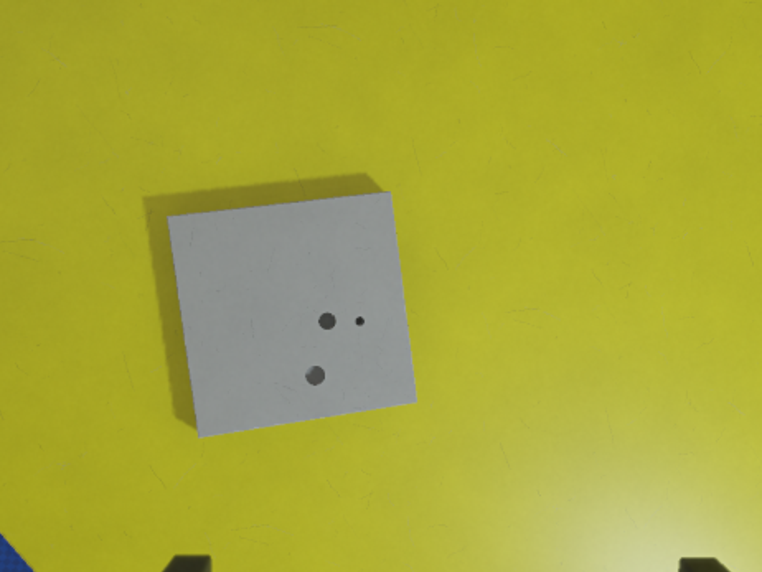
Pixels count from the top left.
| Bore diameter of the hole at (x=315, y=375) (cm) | 0.9 |
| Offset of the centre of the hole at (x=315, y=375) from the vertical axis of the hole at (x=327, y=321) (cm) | 2.5 |
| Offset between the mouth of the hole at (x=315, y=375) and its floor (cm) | 0.6 |
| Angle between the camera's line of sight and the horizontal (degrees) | 80 |
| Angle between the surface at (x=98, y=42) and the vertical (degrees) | 90 |
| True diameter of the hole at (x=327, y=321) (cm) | 0.8 |
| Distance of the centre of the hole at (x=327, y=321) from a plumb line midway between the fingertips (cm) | 3.3 |
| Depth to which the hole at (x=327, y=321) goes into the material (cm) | 0.8 |
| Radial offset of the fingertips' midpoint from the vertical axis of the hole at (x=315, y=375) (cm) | 1.1 |
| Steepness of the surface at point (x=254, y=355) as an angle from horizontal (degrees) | 0 |
